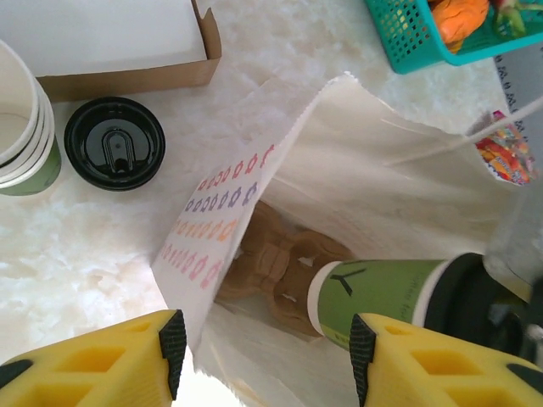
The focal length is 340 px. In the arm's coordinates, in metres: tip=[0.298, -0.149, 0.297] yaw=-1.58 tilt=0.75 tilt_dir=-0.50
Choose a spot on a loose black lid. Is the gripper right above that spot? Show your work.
Loose black lid: pixel (114, 143)
Where the gripper would land: (158, 285)
Offset right in the image ≈ -0.053 m
Offset up in the image ≈ 0.140 m
Image right, in the arm's axes = (cos(yaw), sin(yaw)) = (cos(-1.58), sin(-1.58)) = (-0.009, -1.000)
Image up, in the arm's axes = (-sin(yaw), cos(yaw)) = (1.000, -0.009)
Move = offset right · image right + offset up · image up = -0.053 · (-0.009, -1.000) + 0.140 · (1.000, -0.009) = (0.140, 0.052) m
Goal = tip + move = (0.298, -0.149) + (0.140, 0.052) = (0.438, -0.097) m
Length of the move = √(0.140² + 0.052²) = 0.149 m
Lined up (within 0.02 m)? 0.149 ≥ 0.02, so no
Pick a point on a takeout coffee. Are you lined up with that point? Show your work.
Takeout coffee: pixel (389, 292)
Where the gripper would land: (158, 285)
Offset right in the image ≈ 0.102 m
Offset up in the image ≈ 0.004 m
Image right, in the arm's axes = (cos(yaw), sin(yaw)) = (cos(-1.58), sin(-1.58)) = (-0.009, -1.000)
Image up, in the arm's axes = (-sin(yaw), cos(yaw)) = (1.000, -0.009)
Move = offset right · image right + offset up · image up = 0.102 · (-0.009, -1.000) + 0.004 · (1.000, -0.009) = (0.003, -0.102) m
Goal = tip + move = (0.298, -0.149) + (0.003, -0.102) = (0.301, -0.251) m
Length of the move = √(0.003² + (-0.102)²) = 0.102 m
Lined up (within 0.02 m)? 0.102 ≥ 0.02, so no
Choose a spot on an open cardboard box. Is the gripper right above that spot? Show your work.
Open cardboard box: pixel (127, 51)
Where the gripper would land: (158, 285)
Offset right in the image ≈ -0.050 m
Offset up in the image ≈ 0.240 m
Image right, in the arm's axes = (cos(yaw), sin(yaw)) = (cos(-1.58), sin(-1.58)) = (-0.009, -1.000)
Image up, in the arm's axes = (-sin(yaw), cos(yaw)) = (1.000, -0.009)
Move = offset right · image right + offset up · image up = -0.050 · (-0.009, -1.000) + 0.240 · (1.000, -0.009) = (0.240, 0.048) m
Goal = tip + move = (0.298, -0.149) + (0.240, 0.048) = (0.538, -0.101) m
Length of the move = √(0.240² + 0.048²) = 0.245 m
Lined up (within 0.02 m)? 0.245 ≥ 0.02, so no
